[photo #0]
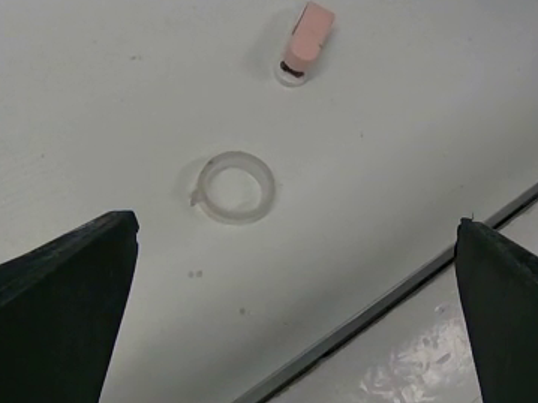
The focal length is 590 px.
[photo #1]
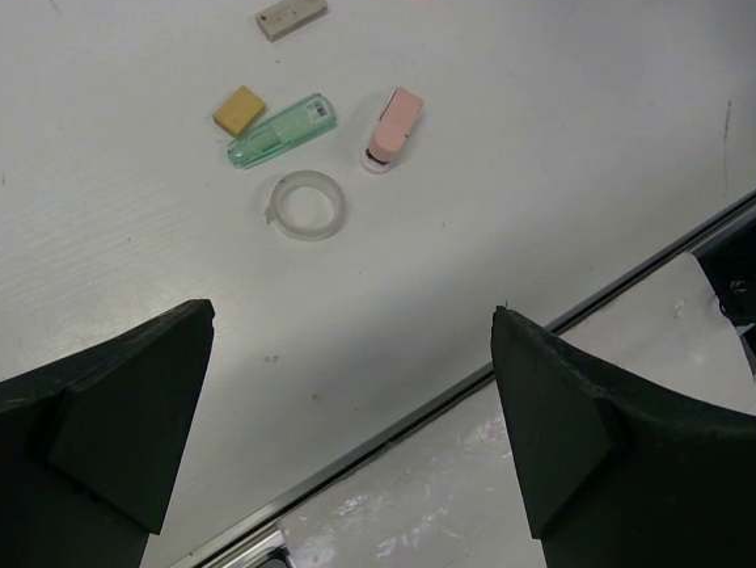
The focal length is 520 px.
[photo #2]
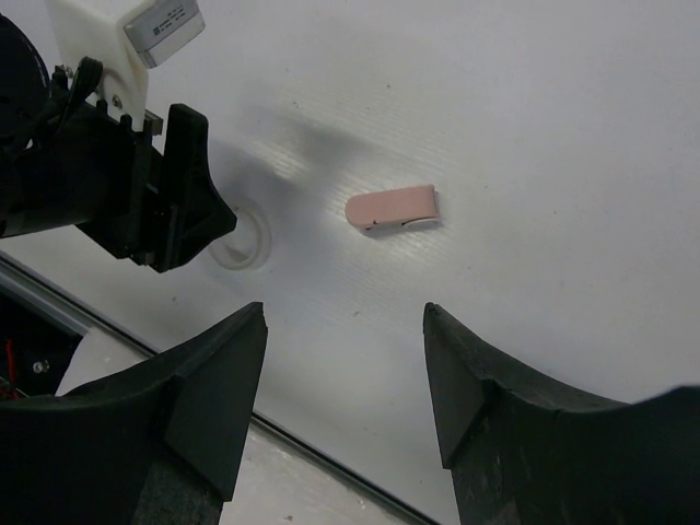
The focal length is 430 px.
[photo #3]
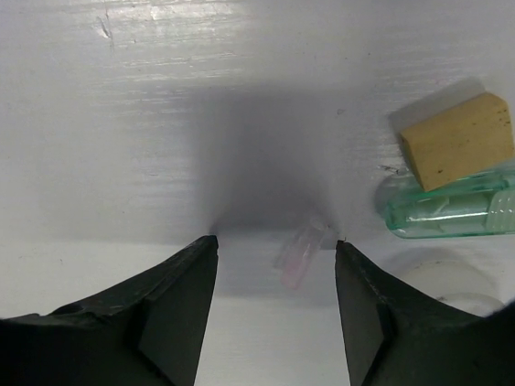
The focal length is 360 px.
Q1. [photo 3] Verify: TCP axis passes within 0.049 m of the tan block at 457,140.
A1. Nope.

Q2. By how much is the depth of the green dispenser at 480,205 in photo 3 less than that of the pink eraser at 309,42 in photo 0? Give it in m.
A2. 0.293

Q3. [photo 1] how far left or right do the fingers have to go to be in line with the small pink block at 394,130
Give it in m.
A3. right by 0.021

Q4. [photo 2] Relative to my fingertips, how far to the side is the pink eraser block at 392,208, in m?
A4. right by 0.027

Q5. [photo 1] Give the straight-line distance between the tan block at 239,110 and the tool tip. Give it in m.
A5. 0.264

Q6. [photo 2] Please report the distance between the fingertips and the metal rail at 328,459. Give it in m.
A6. 0.229

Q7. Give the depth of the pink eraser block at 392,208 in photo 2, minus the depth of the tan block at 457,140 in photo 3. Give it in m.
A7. 0.177

